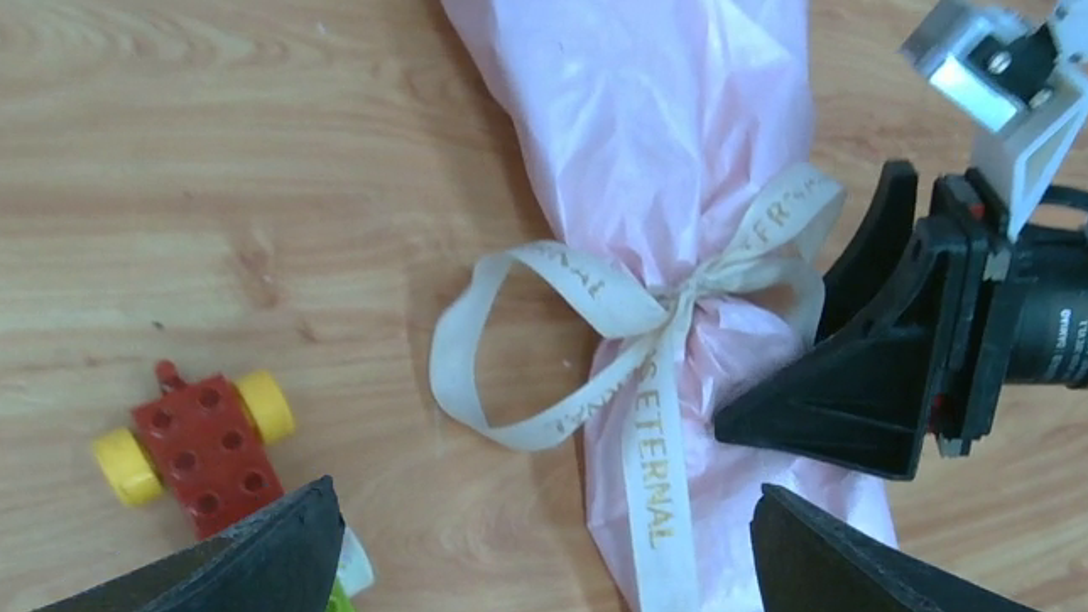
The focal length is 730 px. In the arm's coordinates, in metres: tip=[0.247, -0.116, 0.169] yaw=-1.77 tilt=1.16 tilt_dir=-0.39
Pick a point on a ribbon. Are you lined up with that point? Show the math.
Ribbon: pixel (641, 316)
Where the gripper would land if it went straight down: (383, 537)
Gap right in the picture ≈ 0.081 m
Gap up in the picture ≈ 0.086 m
Picture right, in the arm's axes = (cos(yaw), sin(yaw)) = (cos(-1.77), sin(-1.77)) = (-0.198, -0.980)
Picture up, in the arm's axes = (-sin(yaw), cos(yaw)) = (0.980, -0.198)
Move = gap right × picture right + gap up × picture up = 0.081 × (-0.198, -0.980) + 0.086 × (0.980, -0.198) = (0.068, -0.096) m
New position = tip + move = (0.247, -0.116) + (0.068, -0.096) = (0.315, -0.212) m
Distance to move = √(0.068² + (-0.096)²) = 0.118 m
Lined up (within 0.02 m)? 0.118 ≥ 0.02, so no
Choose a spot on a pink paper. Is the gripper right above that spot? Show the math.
Pink paper: pixel (651, 92)
Where the gripper would land if it went straight down: (383, 537)
Gap right in the picture ≈ 0.079 m
Gap up in the picture ≈ 0.176 m
Picture right, in the arm's axes = (cos(yaw), sin(yaw)) = (cos(-1.77), sin(-1.77)) = (-0.198, -0.980)
Picture up, in the arm's axes = (-sin(yaw), cos(yaw)) = (0.980, -0.198)
Move = gap right × picture right + gap up × picture up = 0.079 × (-0.198, -0.980) + 0.176 × (0.980, -0.198) = (0.157, -0.112) m
New position = tip + move = (0.247, -0.116) + (0.157, -0.112) = (0.404, -0.228) m
Distance to move = √(0.157² + (-0.112)²) = 0.193 m
Lined up (within 0.02 m)? 0.193 ≥ 0.02, so no
